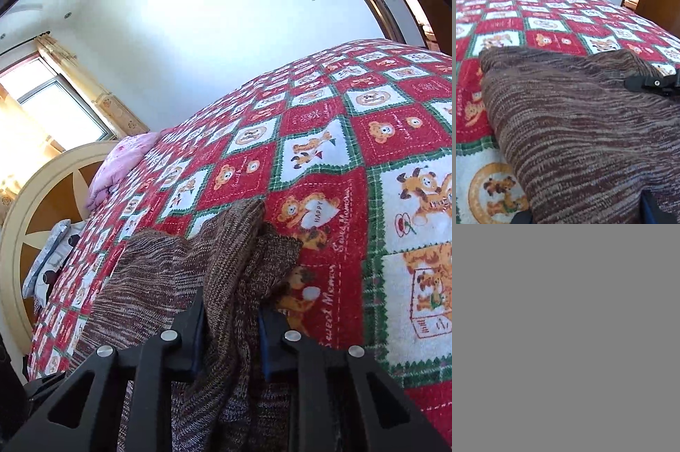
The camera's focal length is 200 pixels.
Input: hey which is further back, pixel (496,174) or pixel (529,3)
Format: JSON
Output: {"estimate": "pixel (529,3)"}
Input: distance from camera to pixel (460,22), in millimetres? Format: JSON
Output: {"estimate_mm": 354}
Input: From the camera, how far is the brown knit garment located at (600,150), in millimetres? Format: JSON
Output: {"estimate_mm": 113}
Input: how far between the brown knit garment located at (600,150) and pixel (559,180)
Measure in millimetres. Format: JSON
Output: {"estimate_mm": 32}
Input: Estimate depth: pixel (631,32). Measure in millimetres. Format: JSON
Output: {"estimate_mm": 447}
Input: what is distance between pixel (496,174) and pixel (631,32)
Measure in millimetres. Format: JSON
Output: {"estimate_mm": 450}
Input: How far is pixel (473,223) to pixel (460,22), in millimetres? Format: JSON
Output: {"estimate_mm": 408}
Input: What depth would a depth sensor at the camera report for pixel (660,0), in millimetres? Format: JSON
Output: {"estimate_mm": 1838}
